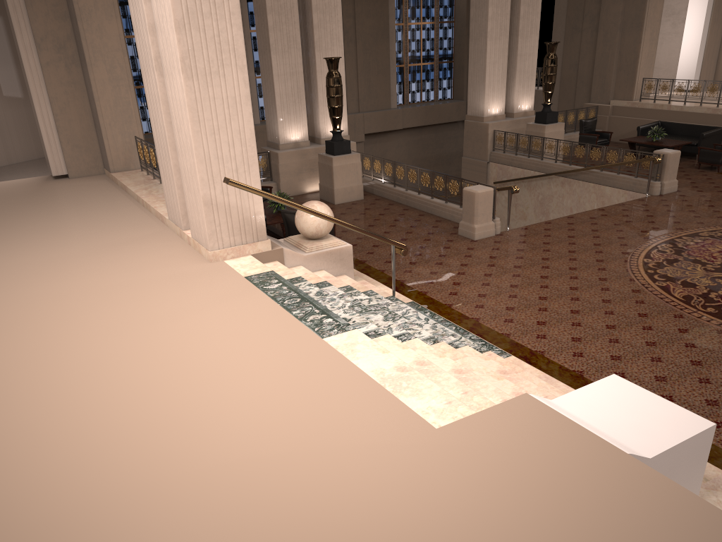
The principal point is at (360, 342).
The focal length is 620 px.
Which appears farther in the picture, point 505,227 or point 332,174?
point 505,227

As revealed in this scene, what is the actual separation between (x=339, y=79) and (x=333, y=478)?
34.8ft

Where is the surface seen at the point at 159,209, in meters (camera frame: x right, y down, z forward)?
(-2.86, -1.89, 8.83)

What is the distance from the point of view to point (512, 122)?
1632 centimetres

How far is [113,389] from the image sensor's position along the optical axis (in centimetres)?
454

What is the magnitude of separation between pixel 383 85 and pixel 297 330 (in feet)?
61.3

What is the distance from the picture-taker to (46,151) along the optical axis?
1145 cm

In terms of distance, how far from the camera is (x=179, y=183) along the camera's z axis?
7.55 metres

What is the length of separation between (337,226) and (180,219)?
13.8 feet

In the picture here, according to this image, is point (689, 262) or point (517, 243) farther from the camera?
point (517, 243)

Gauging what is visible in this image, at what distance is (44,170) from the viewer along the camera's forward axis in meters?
16.1

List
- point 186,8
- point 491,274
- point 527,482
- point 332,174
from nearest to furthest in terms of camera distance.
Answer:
1. point 527,482
2. point 186,8
3. point 491,274
4. point 332,174

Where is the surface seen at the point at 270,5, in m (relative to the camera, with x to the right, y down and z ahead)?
(-1.82, -6.74, 12.47)

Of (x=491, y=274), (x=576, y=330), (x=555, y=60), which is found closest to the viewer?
(x=576, y=330)

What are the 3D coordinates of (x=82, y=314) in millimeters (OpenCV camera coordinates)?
(-2618, -262, 5832)

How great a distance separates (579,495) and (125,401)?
10.0ft

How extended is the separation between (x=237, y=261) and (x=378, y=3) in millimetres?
17087

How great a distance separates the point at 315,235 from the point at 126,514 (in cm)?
507

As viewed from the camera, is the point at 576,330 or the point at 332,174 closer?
the point at 576,330

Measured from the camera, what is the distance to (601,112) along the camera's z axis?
1830 cm

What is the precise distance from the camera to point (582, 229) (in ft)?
35.2

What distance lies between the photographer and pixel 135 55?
18070 millimetres

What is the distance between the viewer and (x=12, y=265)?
7.23m
